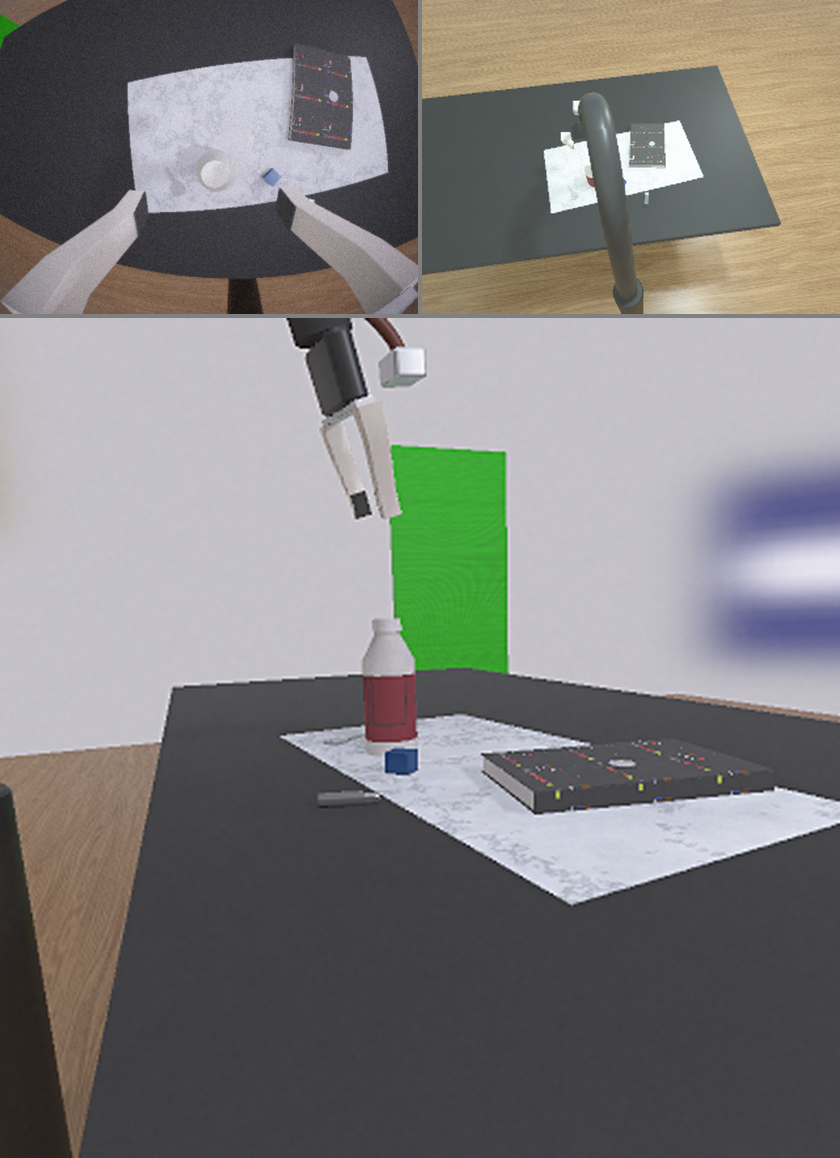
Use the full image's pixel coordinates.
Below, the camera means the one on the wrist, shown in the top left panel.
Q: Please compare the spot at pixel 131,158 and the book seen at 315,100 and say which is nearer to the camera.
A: The book seen at 315,100 is closest.
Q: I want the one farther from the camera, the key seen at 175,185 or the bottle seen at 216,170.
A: The key lies farther out.
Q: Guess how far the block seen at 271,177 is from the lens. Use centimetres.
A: 33.6 centimetres.
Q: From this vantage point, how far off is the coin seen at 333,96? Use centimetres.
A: Estimated at 32.2 centimetres.
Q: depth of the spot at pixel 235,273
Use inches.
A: The depth is 14.4 inches.
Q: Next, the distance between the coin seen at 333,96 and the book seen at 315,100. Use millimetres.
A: Straight line: 42 millimetres.
